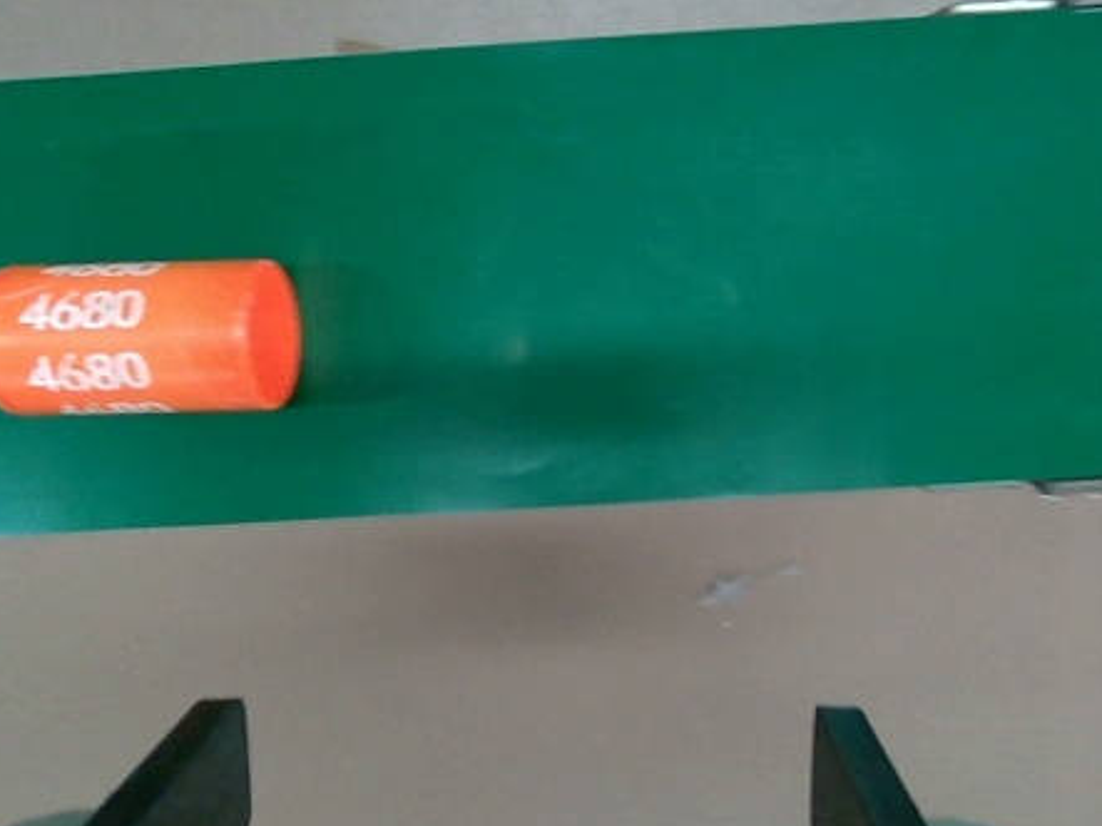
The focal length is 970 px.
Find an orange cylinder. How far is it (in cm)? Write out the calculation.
Location: (202, 337)
Edges: (132, 265), (136, 411)
Span in the image = sqrt((136 - 132)^2 + (411 - 265)^2) = 146 px
True span: about 4.3 cm
Distance from the camera = focal length * true span / span in the image = 970 * 4.3 / 146 = 28.6 cm
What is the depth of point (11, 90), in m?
0.295
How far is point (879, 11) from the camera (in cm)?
35.4
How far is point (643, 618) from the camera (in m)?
0.408
